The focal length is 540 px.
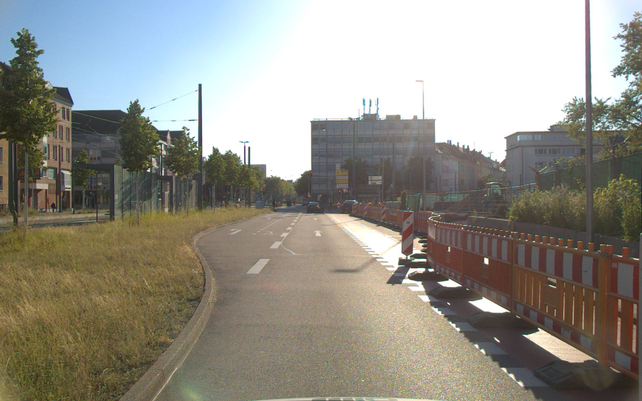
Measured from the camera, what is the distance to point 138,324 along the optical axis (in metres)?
5.61

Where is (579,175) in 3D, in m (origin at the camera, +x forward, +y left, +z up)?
(20.61, -9.68, 0.79)

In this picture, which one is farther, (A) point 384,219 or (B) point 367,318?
(A) point 384,219

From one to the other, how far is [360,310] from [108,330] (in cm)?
341

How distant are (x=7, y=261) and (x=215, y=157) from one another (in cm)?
3378

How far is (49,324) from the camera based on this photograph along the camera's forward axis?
555cm

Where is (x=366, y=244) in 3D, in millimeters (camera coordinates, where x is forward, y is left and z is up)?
(19895, -1485, -1664)

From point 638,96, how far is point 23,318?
6494 cm

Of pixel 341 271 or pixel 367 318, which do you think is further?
pixel 341 271

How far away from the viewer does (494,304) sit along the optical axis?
8.16 meters

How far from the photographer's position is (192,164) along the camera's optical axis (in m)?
34.2

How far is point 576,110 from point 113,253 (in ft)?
163

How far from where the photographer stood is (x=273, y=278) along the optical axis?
35.4 feet

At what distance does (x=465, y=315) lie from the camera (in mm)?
7273

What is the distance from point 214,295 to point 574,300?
17.4ft

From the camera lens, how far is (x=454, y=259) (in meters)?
9.80

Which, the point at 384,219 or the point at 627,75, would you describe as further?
the point at 627,75

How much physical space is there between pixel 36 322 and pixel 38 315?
35cm

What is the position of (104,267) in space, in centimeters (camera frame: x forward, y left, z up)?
(1103, 453, -138)

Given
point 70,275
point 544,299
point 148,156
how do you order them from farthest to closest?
1. point 148,156
2. point 70,275
3. point 544,299

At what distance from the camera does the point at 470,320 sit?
7.02 m

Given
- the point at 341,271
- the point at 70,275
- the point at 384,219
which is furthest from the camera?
the point at 384,219

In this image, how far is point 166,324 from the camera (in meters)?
6.25
